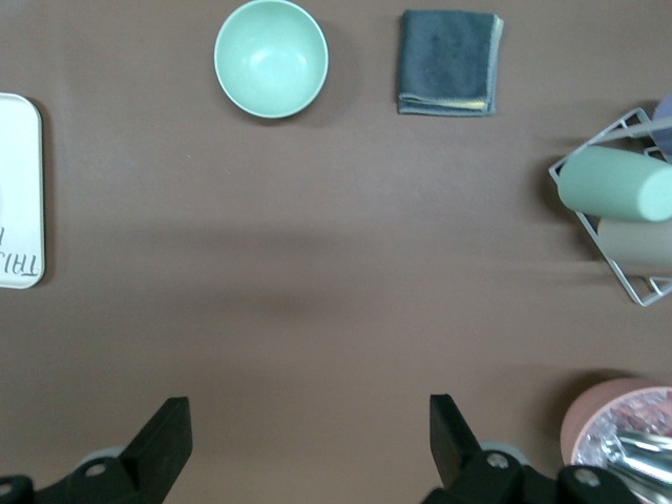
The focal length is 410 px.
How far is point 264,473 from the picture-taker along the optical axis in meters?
0.61

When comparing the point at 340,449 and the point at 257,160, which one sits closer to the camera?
the point at 257,160

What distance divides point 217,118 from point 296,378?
381 millimetres

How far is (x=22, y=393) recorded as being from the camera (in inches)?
24.06

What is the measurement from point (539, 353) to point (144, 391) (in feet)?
1.90

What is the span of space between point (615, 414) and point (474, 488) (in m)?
0.60

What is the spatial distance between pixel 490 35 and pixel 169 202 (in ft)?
1.58

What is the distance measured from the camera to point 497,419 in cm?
58.5

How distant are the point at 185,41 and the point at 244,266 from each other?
311mm

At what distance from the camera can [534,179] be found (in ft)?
1.78

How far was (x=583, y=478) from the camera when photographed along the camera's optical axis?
9.5cm

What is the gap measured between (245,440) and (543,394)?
1.447 ft

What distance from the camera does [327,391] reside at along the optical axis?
590mm

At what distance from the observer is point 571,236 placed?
0.55 meters

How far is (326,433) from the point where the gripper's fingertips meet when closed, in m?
0.48

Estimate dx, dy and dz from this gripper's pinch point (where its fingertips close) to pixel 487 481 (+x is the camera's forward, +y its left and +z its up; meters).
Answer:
(-0.067, -0.046, 0.005)

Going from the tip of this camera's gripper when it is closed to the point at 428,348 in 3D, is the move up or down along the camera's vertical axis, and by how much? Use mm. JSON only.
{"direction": "down", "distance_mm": 74}

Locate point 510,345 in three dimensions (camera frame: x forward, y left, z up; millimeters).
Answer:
(571, -243, -130)

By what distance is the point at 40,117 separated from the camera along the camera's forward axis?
556 millimetres

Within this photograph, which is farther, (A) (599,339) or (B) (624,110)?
(A) (599,339)

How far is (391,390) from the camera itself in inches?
23.08

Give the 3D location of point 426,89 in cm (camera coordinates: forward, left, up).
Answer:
(52.9, -11.5, 21.4)

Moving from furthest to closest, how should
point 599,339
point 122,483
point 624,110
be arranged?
point 599,339 > point 624,110 > point 122,483

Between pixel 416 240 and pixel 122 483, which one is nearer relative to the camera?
pixel 122 483

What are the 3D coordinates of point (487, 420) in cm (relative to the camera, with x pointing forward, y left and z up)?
(58.5, -21.6, -24.2)

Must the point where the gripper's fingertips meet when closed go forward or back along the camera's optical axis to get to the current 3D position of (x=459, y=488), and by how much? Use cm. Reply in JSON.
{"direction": "back", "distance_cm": 7.3}

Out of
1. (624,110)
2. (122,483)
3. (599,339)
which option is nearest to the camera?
(122,483)
